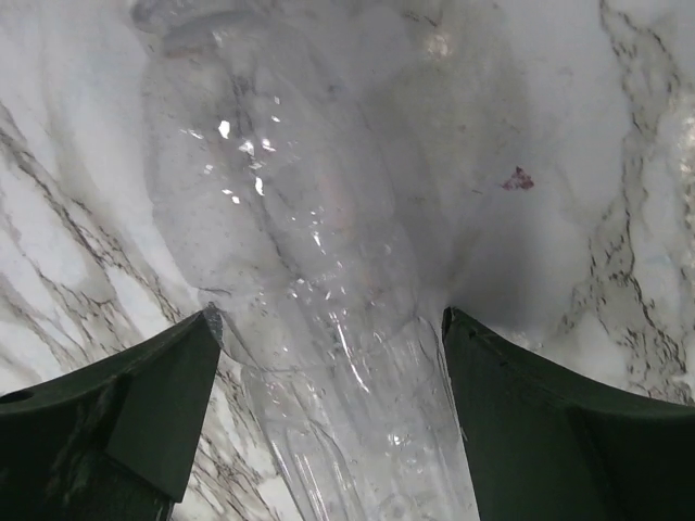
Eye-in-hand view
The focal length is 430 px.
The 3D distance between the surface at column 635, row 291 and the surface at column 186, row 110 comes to 16.3 cm.
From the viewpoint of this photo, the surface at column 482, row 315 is 14.8 cm away.
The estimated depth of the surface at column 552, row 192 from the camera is 12.4 cm.
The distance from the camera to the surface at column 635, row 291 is 12.7 cm.
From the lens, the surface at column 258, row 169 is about 15.6 cm away.
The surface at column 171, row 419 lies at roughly 10.8 cm from the camera.
